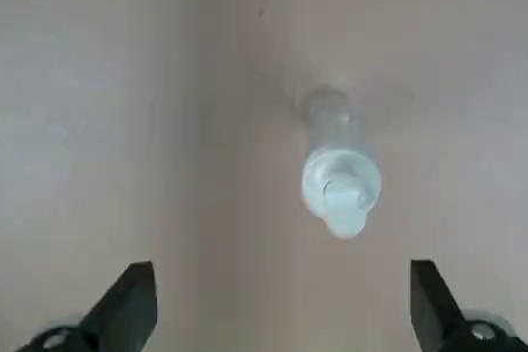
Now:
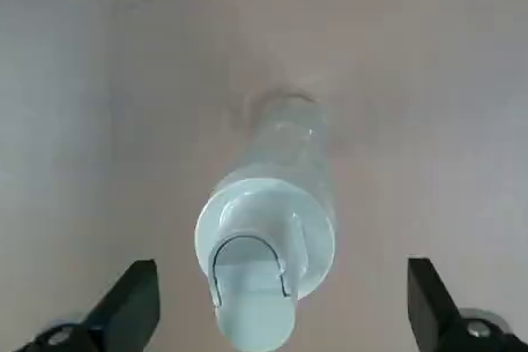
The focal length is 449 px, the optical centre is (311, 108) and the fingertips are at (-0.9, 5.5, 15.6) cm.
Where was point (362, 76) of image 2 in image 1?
[380, 75]
